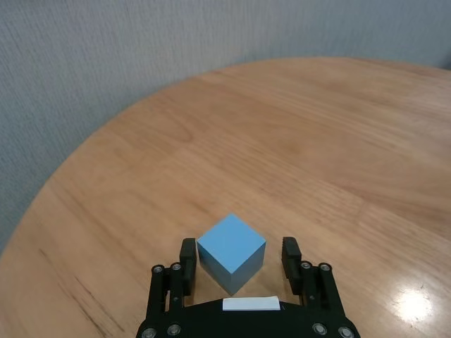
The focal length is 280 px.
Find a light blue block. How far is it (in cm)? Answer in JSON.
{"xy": [230, 252], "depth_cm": 15.0}
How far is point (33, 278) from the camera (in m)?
0.182
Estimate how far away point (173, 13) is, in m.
0.330
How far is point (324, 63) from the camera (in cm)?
41.5
